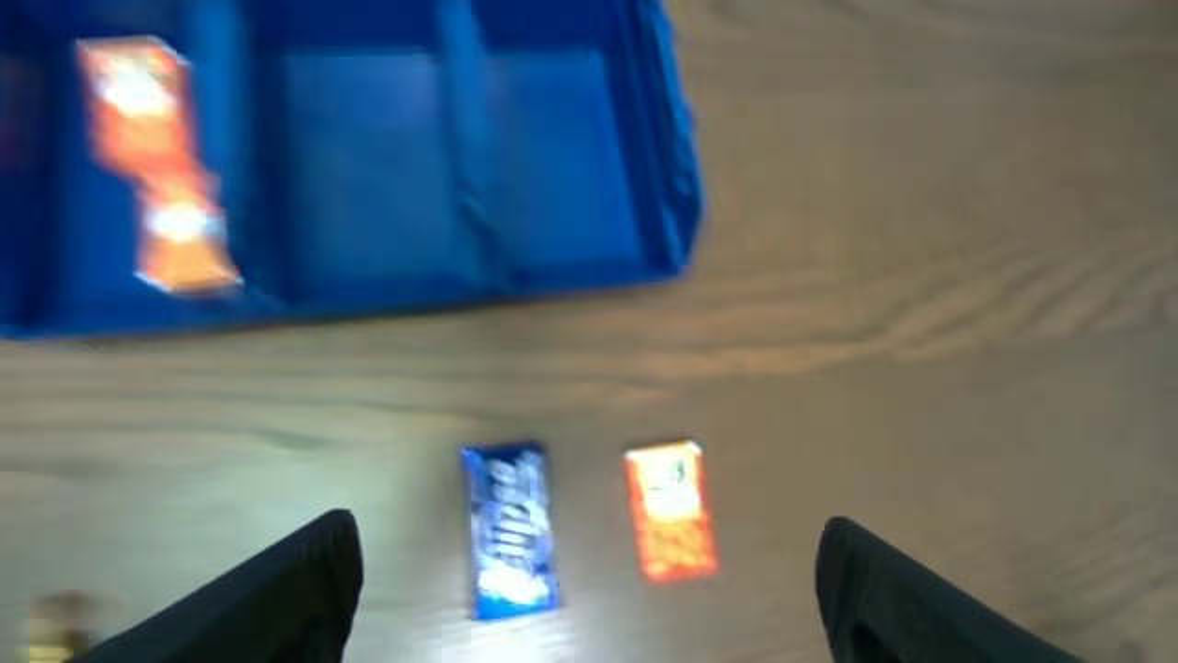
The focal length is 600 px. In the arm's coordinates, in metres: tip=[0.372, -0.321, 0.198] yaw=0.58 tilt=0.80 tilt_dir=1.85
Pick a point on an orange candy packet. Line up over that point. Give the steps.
Orange candy packet: pixel (667, 511)
Going straight down, the gripper lands at: (480, 522)
Gap right in the picture ≈ 0.089 m
Gap up in the picture ≈ 0.008 m
Picture right, in the arm's axes = (cos(yaw), sin(yaw)) = (cos(0.58), sin(0.58)) = (0.836, 0.548)
Picture up, in the arm's axes = (-sin(yaw), cos(yaw)) = (-0.548, 0.836)
Move = gap right · picture right + gap up · picture up = 0.089 · (0.836, 0.548) + 0.008 · (-0.548, 0.836) = (0.070, 0.055) m
Goal = tip + move = (0.372, -0.321) + (0.070, 0.055) = (0.442, -0.266) m
Length of the move = √(0.070² + 0.055²) = 0.089 m
Lined up to begin with (within 0.02 m)? 0.089 ≥ 0.02, so no
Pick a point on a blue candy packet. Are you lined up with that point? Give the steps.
Blue candy packet: pixel (510, 527)
Going straight down, the gripper lands at: (480, 522)
Gap right in the picture ≈ 0.013 m
Gap up in the picture ≈ -0.002 m
Picture right, in the arm's axes = (cos(yaw), sin(yaw)) = (cos(0.58), sin(0.58)) = (0.836, 0.548)
Picture up, in the arm's axes = (-sin(yaw), cos(yaw)) = (-0.548, 0.836)
Move = gap right · picture right + gap up · picture up = 0.013 · (0.836, 0.548) + (-0.002) · (-0.548, 0.836) = (0.012, 0.005) m
Goal = tip + move = (0.372, -0.321) + (0.012, 0.005) = (0.384, -0.316) m
Length of the move = √(0.012² + 0.005²) = 0.013 m
Lined up (within 0.02 m)? 0.013 < 0.02, so yes
